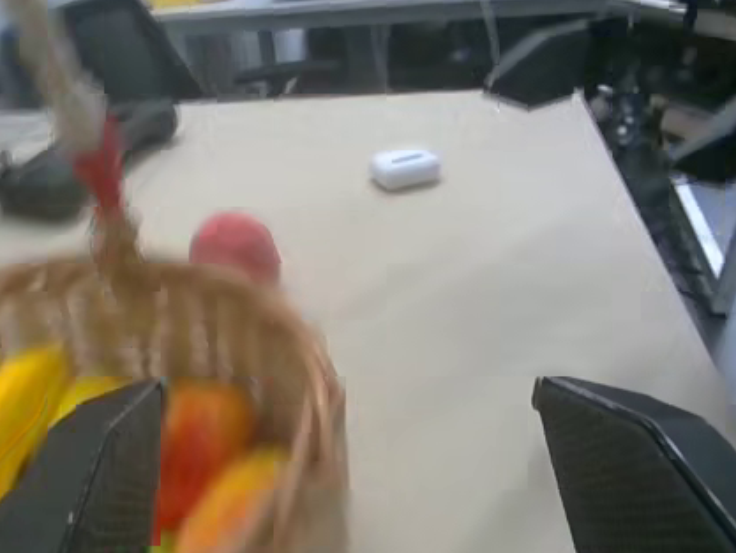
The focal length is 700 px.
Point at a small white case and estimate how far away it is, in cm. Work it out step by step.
Pixel: (398, 170)
Edge pixels: (371, 172), (439, 166)
Size in pixels = √((439 - 371)² + (172 - 166)²) = 68 px
Real size ≈ 5.6 cm
Distance = focal length × real size / size in pixels = 700 × 5.6 / 68 = 57.6 cm
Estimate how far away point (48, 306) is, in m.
0.303
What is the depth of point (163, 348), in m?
0.306
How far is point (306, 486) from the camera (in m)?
0.177
